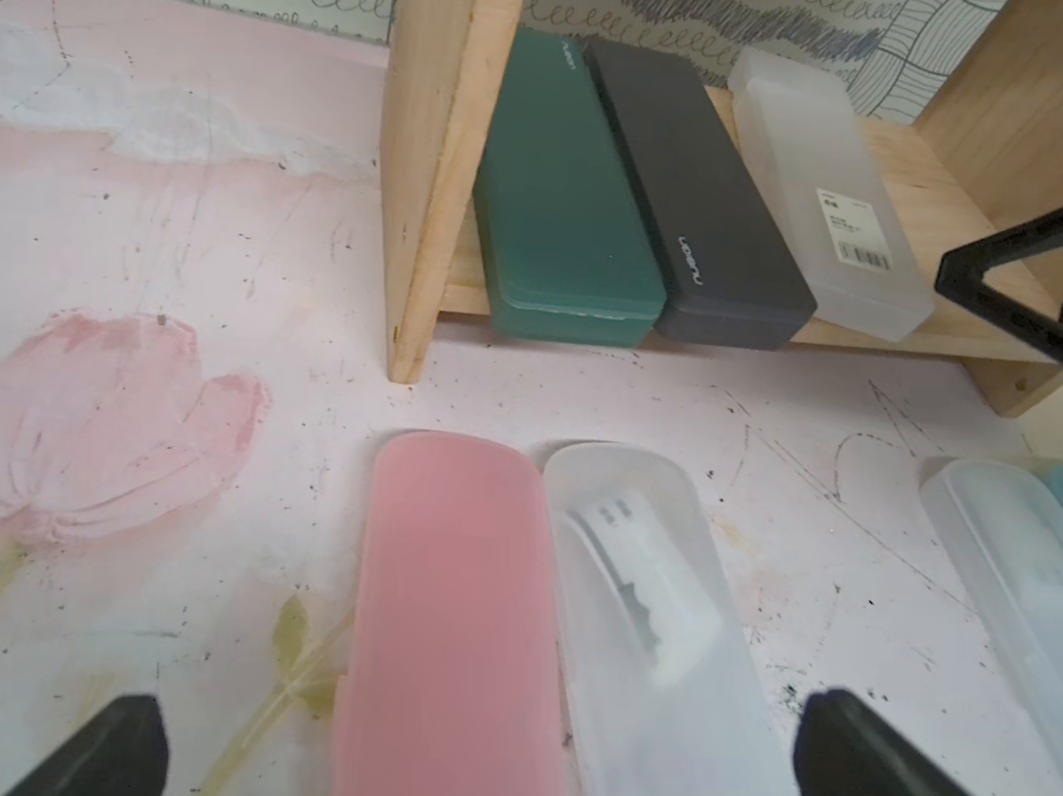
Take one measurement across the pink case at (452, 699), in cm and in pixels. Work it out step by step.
True span ≈ 7.7 cm
Endpoints: (338, 699), (559, 699)
Span in pixels = 559 - 338 = 221 px
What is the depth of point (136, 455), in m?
0.273
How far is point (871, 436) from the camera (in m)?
0.387
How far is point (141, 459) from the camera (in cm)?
27.2
